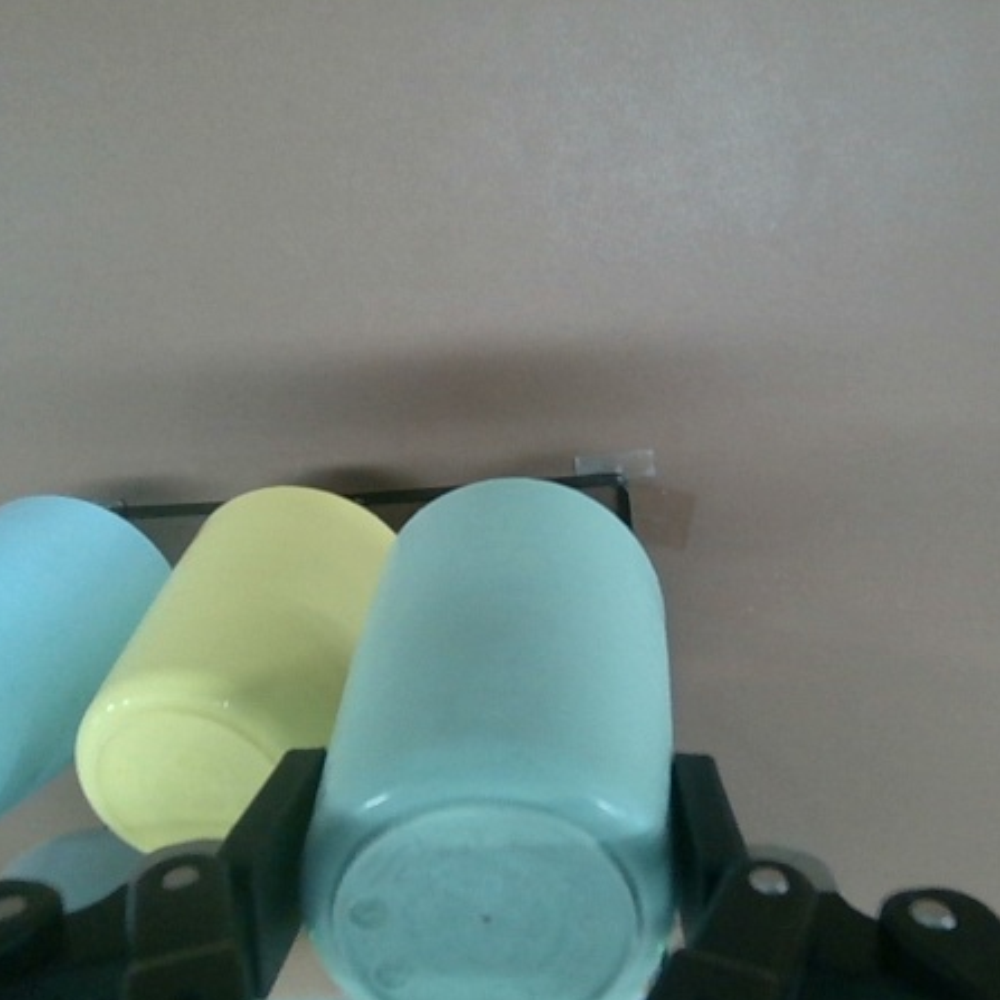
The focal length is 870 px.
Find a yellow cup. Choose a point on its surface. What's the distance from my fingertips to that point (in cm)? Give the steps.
Where the fingertips would meet: at (505, 795), depth ≈ 16.4 cm
Yellow cup: at (227, 678), depth ≈ 19.0 cm
Forward = object depth - fingertip depth = 19.0 - 16.4 = 2.6 cm
Right of the fingertips ≈ -6.3 cm
Down from the fingertips ≈ -1.6 cm
Distance = √(forward² + right² + down²) = √(2.6² + (-6.3)² + (-1.6)²) = 7.0 cm
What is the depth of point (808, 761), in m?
0.369
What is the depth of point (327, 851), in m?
0.124
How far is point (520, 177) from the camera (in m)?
0.311
